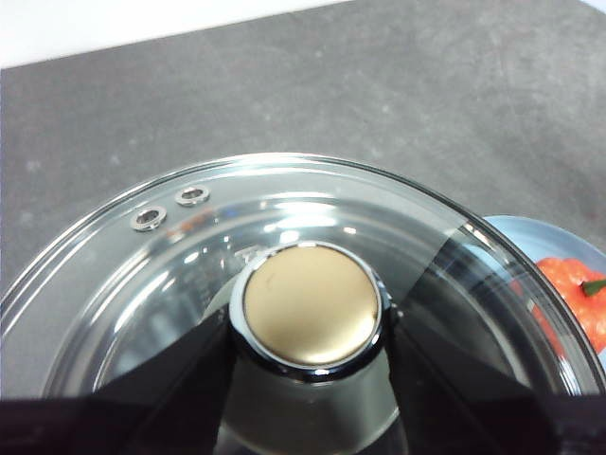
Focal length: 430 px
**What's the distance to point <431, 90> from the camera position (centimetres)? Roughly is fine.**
61 cm

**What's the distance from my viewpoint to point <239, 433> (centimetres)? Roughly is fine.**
11 cm

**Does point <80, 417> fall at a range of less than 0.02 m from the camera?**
No

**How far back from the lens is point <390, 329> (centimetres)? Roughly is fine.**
12 cm

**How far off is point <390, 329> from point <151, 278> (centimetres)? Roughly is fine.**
10 cm

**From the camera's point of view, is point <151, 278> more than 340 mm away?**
No

